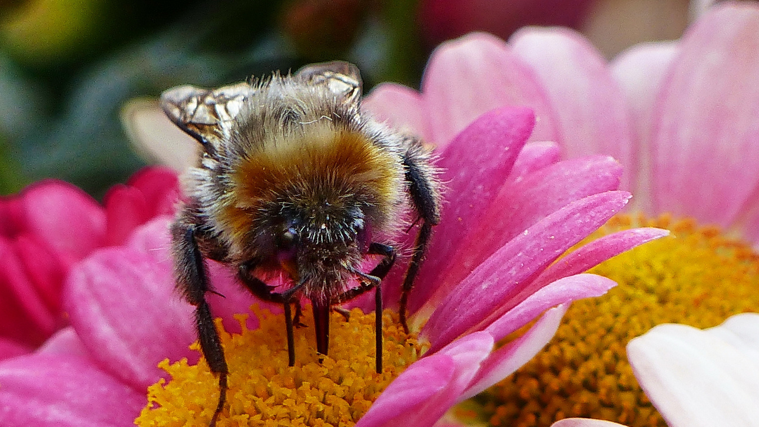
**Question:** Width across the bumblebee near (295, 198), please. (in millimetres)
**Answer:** 11 millimetres

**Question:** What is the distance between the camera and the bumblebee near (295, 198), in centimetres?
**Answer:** 6.2 centimetres

